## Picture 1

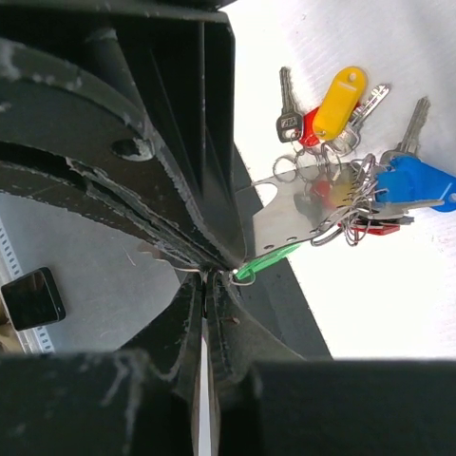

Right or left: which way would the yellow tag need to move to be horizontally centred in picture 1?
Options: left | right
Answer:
left
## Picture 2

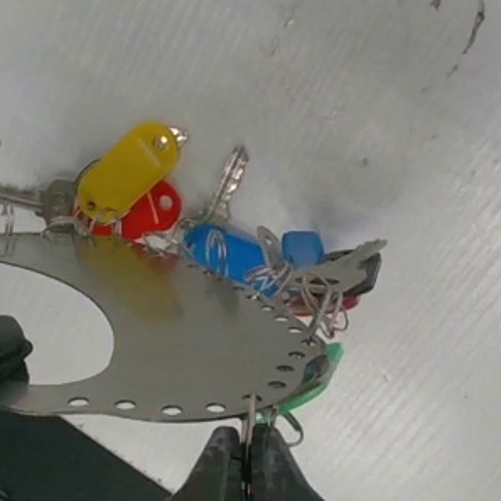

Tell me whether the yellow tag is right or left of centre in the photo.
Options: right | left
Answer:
left
